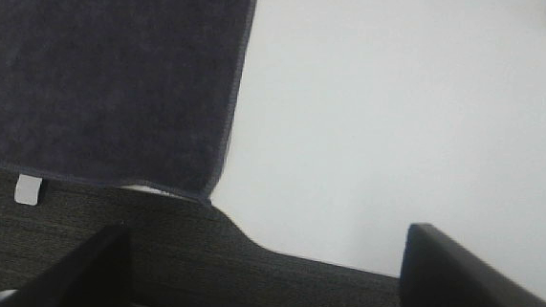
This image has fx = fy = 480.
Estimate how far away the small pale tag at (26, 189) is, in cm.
116.9
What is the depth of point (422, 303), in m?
0.108
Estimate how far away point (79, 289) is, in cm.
8.9
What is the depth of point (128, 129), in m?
0.365
